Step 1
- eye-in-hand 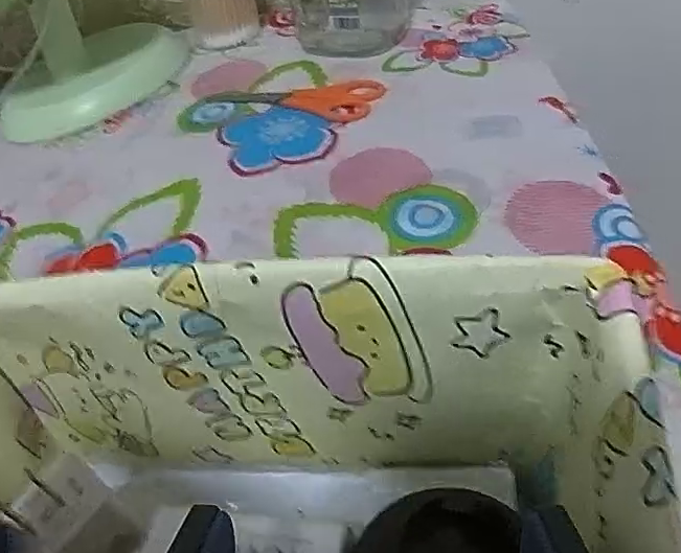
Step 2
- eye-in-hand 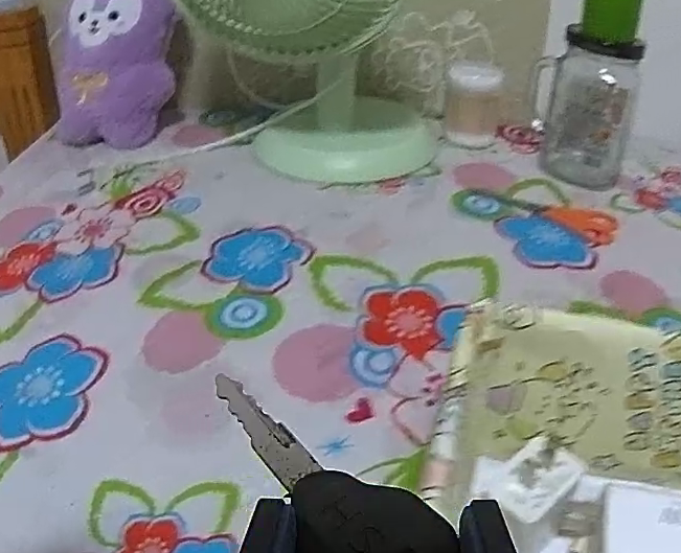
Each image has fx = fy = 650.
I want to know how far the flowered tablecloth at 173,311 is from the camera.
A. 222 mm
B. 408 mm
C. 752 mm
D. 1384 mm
B. 408 mm
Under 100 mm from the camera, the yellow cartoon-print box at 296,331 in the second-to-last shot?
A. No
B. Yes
A. No
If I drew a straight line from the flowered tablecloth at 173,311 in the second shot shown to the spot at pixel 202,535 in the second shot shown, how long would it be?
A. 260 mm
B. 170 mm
B. 170 mm
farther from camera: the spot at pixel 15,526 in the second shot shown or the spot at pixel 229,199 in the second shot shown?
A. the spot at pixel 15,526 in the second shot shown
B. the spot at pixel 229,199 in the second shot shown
B. the spot at pixel 229,199 in the second shot shown
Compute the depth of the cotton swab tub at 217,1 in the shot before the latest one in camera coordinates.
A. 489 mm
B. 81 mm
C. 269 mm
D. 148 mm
A. 489 mm
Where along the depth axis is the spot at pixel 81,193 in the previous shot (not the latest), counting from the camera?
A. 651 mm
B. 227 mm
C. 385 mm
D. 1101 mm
C. 385 mm
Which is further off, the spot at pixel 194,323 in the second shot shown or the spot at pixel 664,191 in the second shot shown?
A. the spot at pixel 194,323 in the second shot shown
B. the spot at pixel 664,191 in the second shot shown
B. the spot at pixel 664,191 in the second shot shown
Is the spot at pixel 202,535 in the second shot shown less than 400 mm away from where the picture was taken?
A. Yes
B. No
A. Yes
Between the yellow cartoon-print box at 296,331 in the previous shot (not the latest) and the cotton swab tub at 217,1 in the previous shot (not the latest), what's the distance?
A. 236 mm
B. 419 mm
B. 419 mm
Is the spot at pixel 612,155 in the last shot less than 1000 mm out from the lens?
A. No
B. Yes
B. Yes
